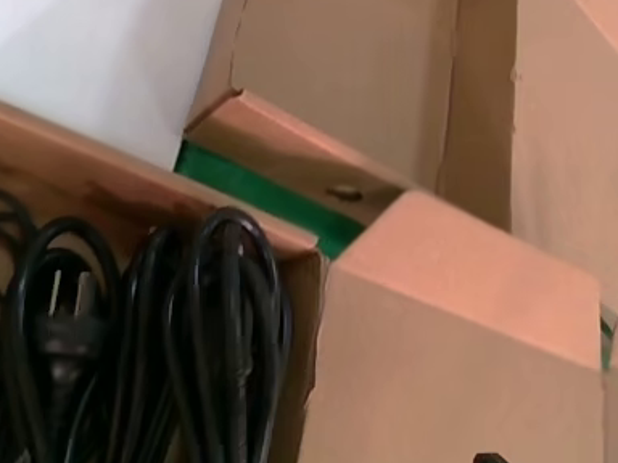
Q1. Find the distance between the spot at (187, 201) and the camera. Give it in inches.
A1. That's 10.4 in.

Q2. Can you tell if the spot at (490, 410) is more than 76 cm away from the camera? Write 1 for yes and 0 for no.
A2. 0

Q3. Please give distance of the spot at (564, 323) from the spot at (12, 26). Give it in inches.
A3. Best guess: 12.6 in.

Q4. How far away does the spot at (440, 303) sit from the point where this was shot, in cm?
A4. Roughly 31.8 cm from the viewpoint.

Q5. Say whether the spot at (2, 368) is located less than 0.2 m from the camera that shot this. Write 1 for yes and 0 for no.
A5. 0

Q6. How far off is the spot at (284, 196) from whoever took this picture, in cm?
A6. Roughly 35.4 cm.

